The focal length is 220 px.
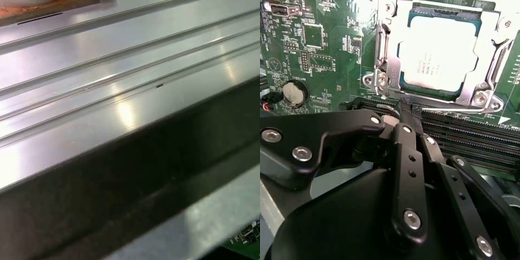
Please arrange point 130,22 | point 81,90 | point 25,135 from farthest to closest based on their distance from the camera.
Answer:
point 130,22, point 81,90, point 25,135

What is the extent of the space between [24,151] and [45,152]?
1.8cm

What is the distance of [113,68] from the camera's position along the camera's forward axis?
0.703 feet

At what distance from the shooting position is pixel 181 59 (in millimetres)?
239

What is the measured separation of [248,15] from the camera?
0.912 ft

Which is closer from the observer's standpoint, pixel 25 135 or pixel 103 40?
pixel 25 135

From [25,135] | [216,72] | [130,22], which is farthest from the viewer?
[216,72]

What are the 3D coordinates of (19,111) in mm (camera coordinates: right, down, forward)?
(-97, -16, 181)

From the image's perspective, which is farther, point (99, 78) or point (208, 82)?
point (208, 82)

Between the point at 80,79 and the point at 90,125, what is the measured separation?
4.6 centimetres

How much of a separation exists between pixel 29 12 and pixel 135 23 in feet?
0.34

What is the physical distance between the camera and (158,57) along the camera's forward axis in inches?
9.11

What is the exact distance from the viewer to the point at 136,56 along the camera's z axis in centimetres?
22.4

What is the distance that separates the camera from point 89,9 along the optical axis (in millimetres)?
214

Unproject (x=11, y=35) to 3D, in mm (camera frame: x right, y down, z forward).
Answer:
(-108, -86, 187)

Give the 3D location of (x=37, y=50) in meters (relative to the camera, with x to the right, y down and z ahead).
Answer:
(-0.086, -0.074, 0.193)

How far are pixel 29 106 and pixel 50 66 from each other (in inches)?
1.65

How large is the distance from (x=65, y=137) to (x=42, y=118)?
0.088ft

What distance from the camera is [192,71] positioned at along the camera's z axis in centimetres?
24.0

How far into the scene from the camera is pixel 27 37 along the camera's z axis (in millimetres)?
192

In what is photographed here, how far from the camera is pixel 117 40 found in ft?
0.72

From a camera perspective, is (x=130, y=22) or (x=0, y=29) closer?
(x=0, y=29)

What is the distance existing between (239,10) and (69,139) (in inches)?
10.23
